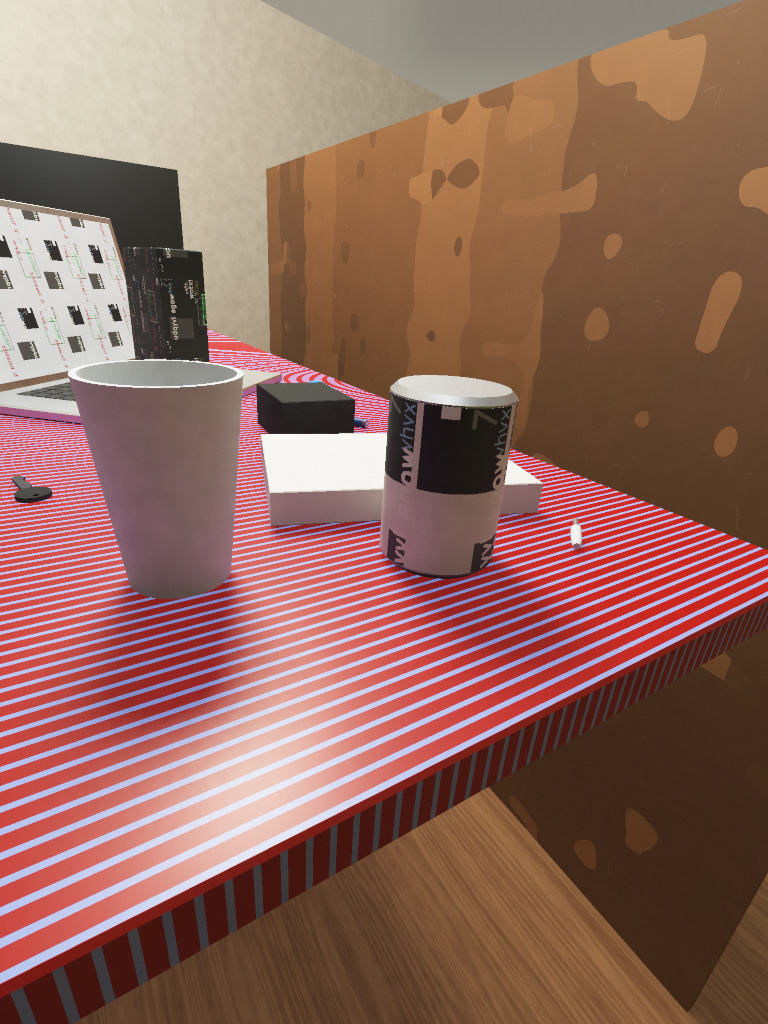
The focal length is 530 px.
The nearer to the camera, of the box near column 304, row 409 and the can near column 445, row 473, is the can.
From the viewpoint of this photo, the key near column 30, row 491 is 38.9cm away.
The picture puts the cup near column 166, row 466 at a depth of 24.4cm.
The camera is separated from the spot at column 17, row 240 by 66.5cm.
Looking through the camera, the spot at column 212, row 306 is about 336.9cm away.
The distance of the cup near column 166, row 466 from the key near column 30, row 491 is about 21.6cm.
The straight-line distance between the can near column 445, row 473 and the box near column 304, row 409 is 28.5cm.
